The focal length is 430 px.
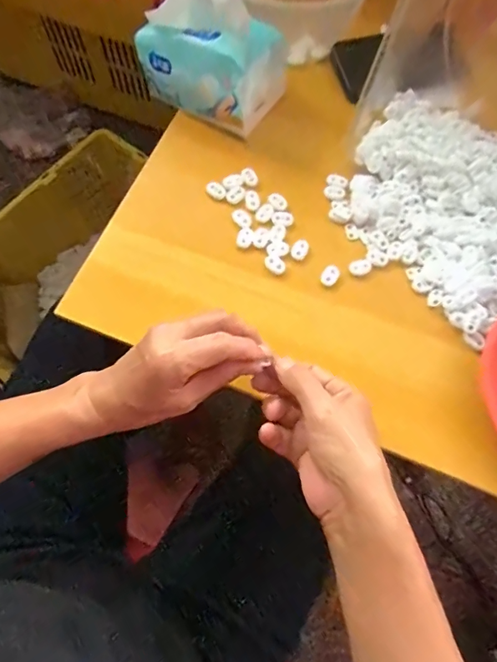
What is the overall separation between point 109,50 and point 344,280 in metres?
0.844

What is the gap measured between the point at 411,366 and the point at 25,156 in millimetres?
1099

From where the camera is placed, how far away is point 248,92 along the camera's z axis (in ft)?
1.438

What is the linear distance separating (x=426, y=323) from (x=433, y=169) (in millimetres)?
170

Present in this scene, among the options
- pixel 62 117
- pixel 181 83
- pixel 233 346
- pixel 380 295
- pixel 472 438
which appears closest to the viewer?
pixel 233 346

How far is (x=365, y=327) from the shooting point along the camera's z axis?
1.370 feet

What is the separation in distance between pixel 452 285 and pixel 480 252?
0.046 m

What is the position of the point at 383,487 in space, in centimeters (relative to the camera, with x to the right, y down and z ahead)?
(8.4, 9.7, 26.5)

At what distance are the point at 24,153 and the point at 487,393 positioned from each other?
115.7cm

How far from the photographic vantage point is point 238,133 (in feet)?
1.529

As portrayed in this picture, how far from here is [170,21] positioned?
44.0cm

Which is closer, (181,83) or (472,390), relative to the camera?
(472,390)

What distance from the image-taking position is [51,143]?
108.3 cm

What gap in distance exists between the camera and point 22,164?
109.3 cm

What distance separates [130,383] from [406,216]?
1.067ft

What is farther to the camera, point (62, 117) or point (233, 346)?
point (62, 117)

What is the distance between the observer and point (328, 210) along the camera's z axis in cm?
45.3

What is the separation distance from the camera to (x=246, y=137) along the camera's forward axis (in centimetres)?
47.1

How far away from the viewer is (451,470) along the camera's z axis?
15.03 inches

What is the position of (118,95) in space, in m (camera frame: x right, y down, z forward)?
(-0.319, -0.582, 1.050)

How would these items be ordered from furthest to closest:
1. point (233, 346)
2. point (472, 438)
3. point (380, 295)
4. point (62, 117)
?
point (62, 117)
point (380, 295)
point (472, 438)
point (233, 346)

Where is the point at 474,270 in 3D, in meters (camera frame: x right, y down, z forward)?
(0.223, -0.059, 0.421)

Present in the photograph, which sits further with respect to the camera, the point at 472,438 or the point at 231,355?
the point at 472,438
